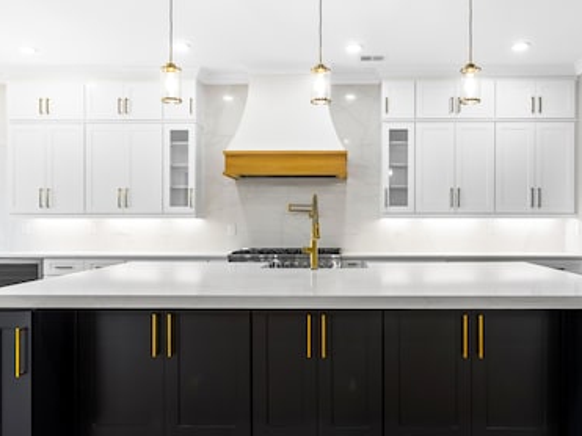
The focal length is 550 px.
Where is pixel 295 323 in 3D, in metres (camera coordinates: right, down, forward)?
(0.03, 0.51, 2.64)

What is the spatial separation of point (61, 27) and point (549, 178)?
186 inches

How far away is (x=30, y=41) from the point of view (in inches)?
202

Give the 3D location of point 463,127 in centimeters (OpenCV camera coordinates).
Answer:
(179, -93, 557)

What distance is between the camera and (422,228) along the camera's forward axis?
5953 mm

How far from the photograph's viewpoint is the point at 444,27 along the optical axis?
450 cm

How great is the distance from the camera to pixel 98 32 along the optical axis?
483 cm

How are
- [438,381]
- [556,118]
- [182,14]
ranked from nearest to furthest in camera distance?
[438,381] < [182,14] < [556,118]

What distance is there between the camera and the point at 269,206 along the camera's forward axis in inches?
239

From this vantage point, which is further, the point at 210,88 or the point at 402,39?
the point at 210,88

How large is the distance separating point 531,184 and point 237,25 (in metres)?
3.27

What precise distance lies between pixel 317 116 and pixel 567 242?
304 centimetres

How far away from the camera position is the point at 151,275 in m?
3.11

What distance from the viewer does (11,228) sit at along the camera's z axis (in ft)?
20.9

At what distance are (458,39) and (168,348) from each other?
3.69 meters

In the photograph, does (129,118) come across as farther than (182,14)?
Yes

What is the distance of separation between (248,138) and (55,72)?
7.13ft

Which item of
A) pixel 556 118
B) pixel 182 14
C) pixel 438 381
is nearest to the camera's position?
pixel 438 381

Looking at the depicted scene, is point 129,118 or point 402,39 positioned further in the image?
point 129,118

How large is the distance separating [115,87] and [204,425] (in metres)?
4.24

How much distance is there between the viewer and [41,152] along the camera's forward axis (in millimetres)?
5983

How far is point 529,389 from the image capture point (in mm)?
2531

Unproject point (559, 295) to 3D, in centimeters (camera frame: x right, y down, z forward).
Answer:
(113, 33, 221)
